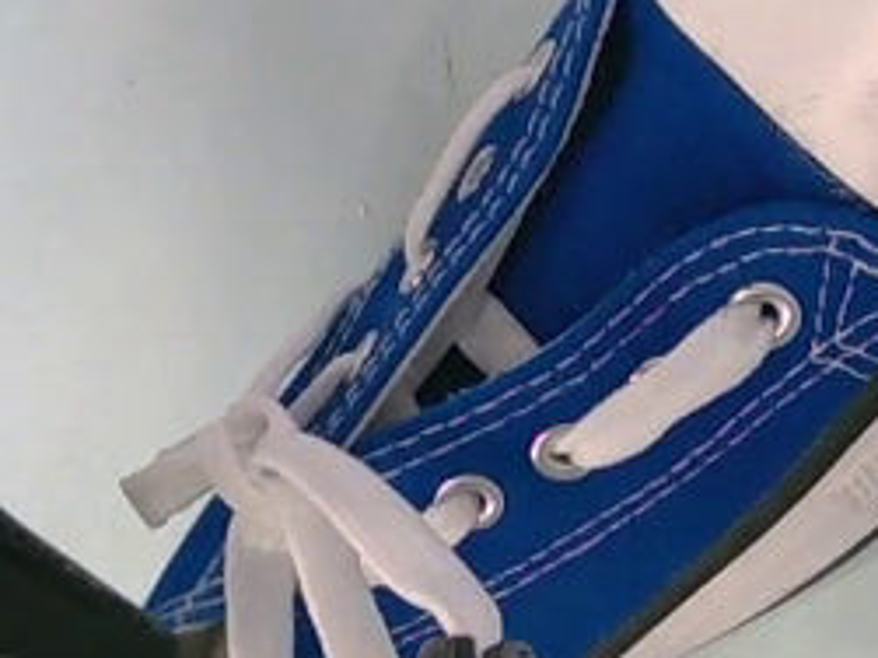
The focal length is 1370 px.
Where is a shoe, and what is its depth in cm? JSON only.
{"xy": [750, 253], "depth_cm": 17.4}
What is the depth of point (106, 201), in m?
0.358
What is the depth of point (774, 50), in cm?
16.9
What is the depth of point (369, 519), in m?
0.171
